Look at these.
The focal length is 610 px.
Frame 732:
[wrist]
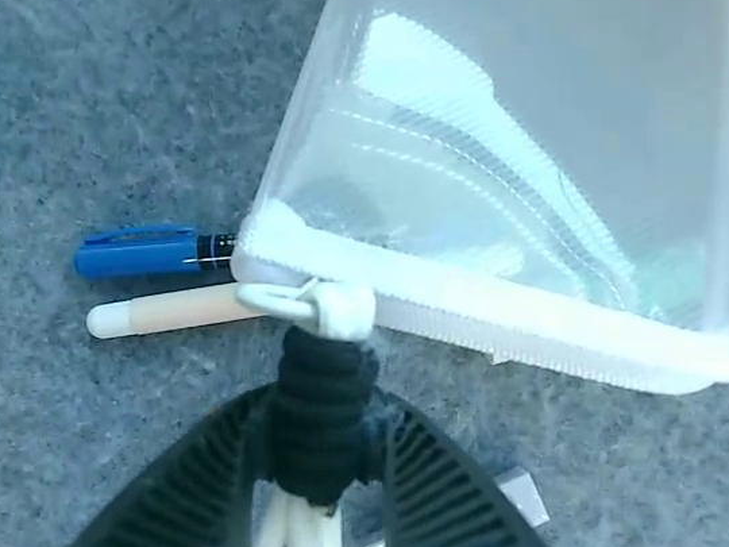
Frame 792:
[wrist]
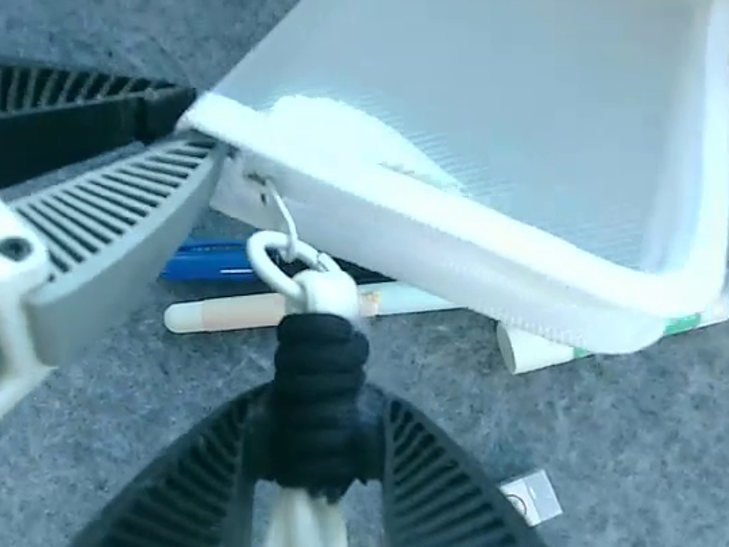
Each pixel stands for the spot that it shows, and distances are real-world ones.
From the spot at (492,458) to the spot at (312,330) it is 0.133 metres.
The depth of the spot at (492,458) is 0.222 metres.
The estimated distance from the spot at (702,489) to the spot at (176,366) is 0.198 metres.
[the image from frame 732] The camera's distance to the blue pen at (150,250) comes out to 0.193 metres.
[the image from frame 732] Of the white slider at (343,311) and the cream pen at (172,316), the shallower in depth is the white slider.
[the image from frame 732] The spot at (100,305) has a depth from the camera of 0.195 metres.
